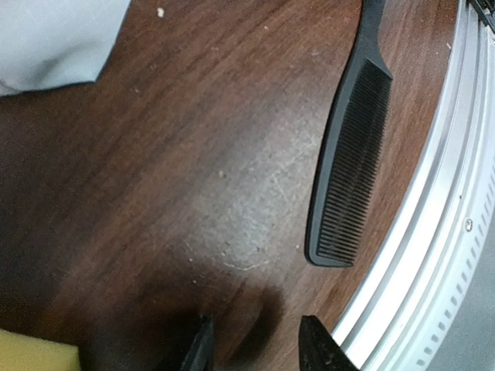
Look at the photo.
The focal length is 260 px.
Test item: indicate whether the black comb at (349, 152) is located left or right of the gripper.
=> Right.
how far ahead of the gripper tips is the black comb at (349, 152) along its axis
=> ~0.053m.
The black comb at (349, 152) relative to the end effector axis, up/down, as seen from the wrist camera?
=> Up 0.056m.
